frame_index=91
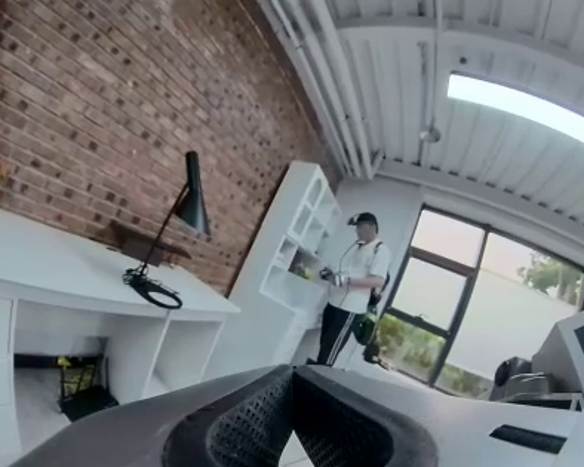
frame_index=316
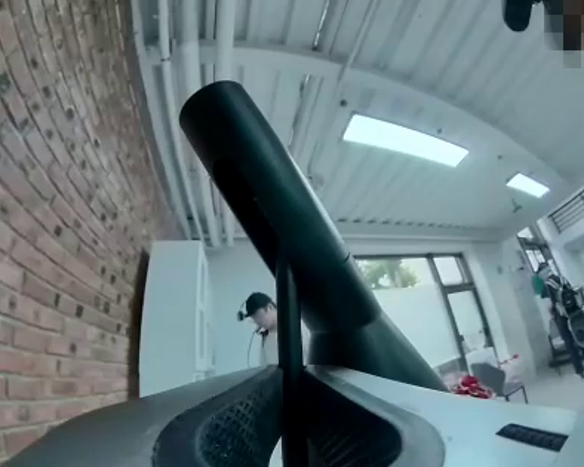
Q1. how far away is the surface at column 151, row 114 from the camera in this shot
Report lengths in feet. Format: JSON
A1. {"result_ft": 3.5}

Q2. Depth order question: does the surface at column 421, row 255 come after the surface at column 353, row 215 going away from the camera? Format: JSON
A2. {"result": true}

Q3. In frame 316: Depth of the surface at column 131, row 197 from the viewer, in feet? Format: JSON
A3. {"result_ft": 3.0}

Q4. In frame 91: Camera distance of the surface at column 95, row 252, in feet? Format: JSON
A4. {"result_ft": 2.4}

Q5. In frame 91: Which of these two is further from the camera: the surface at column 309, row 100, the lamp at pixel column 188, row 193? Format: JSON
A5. {"result": "surface at column 309, row 100"}

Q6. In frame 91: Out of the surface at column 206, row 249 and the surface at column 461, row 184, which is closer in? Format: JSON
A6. {"result": "surface at column 206, row 249"}

